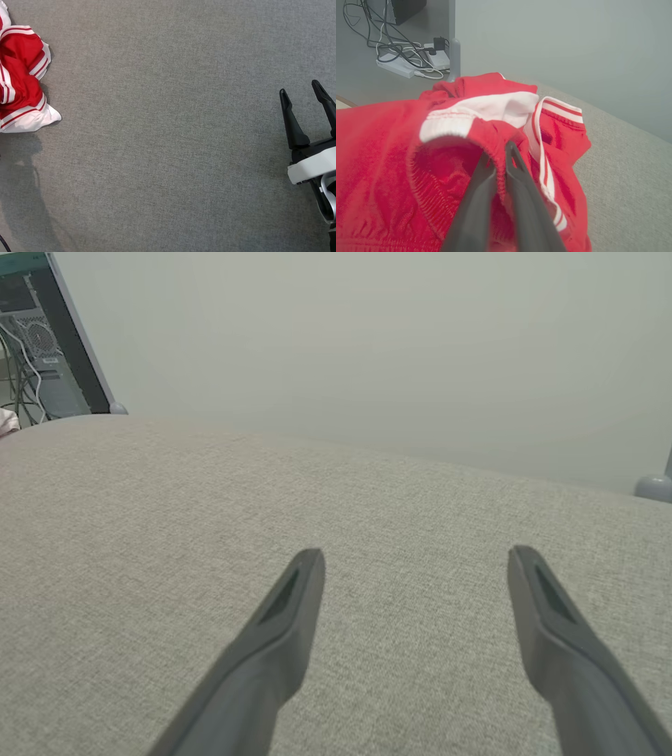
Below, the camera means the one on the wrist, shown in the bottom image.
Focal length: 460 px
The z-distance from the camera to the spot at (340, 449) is 0.370 meters.
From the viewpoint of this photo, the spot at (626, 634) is 0.156 meters away.
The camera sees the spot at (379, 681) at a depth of 0.158 meters.
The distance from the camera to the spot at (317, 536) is 0.245 meters.
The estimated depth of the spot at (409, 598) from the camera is 0.192 meters.
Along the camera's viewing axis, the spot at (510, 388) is 0.525 meters out.
